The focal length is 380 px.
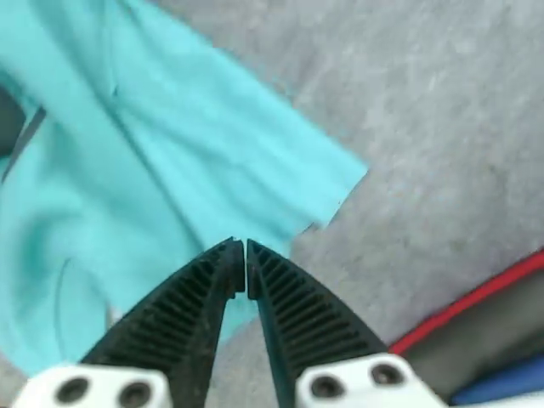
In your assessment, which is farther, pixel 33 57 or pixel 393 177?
pixel 393 177

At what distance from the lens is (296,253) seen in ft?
0.624

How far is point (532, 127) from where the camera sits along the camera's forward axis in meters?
0.170

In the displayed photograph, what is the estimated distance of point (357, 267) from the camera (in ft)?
0.637

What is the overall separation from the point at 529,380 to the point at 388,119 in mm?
130

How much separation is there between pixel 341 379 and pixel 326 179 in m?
0.111

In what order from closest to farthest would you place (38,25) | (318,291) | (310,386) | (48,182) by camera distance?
(310,386) < (318,291) < (38,25) < (48,182)

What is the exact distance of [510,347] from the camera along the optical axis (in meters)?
0.172

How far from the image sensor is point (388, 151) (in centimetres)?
17.2

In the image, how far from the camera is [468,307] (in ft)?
0.611

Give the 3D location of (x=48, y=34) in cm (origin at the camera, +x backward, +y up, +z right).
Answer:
(-14.6, 6.2, -8.3)

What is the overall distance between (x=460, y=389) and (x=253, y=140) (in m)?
0.144

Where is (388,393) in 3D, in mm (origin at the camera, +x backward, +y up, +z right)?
(-71, -35, 22)

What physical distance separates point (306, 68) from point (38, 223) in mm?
137

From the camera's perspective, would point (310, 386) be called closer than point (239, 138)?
Yes

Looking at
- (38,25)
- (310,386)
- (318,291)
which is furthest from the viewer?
(38,25)

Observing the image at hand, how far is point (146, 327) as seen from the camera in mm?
90

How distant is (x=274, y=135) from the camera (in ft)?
0.547

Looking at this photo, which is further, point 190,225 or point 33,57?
point 190,225

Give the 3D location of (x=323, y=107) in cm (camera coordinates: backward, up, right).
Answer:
(-16.3, 3.9, 2.4)

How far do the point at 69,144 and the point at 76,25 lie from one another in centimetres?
4.7

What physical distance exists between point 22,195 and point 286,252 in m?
0.122

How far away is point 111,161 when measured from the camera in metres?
0.165
